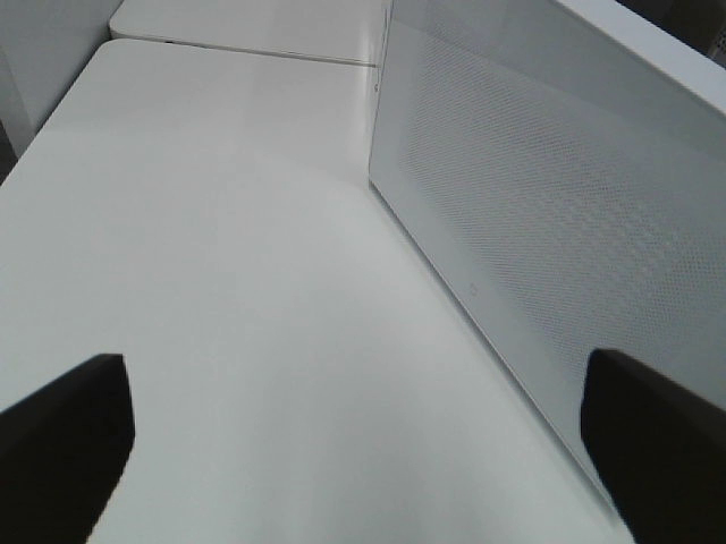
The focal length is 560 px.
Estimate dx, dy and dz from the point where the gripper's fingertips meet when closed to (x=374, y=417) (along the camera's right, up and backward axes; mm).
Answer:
(9, -82, -253)

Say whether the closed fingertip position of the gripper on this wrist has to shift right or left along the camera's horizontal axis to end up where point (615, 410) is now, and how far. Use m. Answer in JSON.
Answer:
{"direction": "right", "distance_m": 0.049}

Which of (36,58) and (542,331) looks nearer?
(542,331)

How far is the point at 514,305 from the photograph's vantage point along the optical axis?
15.04 inches

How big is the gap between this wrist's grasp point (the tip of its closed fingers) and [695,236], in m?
0.20

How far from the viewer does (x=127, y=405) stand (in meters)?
0.12

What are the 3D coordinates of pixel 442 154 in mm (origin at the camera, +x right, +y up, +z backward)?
(60, 68, -409)

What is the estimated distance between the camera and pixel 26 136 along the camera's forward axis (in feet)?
1.82

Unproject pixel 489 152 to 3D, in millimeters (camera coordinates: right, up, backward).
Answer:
(83, 61, -360)

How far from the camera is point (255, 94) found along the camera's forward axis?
0.62 meters

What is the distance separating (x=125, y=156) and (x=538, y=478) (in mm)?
443

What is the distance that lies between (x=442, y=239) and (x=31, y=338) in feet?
1.01

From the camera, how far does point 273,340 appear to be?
40.8 cm

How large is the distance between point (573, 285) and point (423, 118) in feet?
0.56

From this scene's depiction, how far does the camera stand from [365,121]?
0.60m

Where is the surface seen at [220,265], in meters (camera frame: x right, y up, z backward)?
(-0.113, -0.015, -0.451)

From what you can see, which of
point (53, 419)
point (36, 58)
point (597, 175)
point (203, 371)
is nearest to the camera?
point (53, 419)

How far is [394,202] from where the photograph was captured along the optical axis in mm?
502

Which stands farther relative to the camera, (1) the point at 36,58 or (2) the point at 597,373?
(1) the point at 36,58

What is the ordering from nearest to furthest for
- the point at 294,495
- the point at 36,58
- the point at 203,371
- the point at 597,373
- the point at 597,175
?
the point at 597,373 < the point at 597,175 < the point at 294,495 < the point at 203,371 < the point at 36,58

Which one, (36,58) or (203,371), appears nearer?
(203,371)

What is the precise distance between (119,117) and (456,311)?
1.285ft

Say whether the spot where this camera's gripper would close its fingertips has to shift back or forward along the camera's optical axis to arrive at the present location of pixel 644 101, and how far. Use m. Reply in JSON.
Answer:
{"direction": "forward", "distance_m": 0.130}

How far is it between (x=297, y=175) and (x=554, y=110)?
0.29 metres

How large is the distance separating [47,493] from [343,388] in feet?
1.00

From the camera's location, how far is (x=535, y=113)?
1.029 feet

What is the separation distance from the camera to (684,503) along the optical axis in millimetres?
89
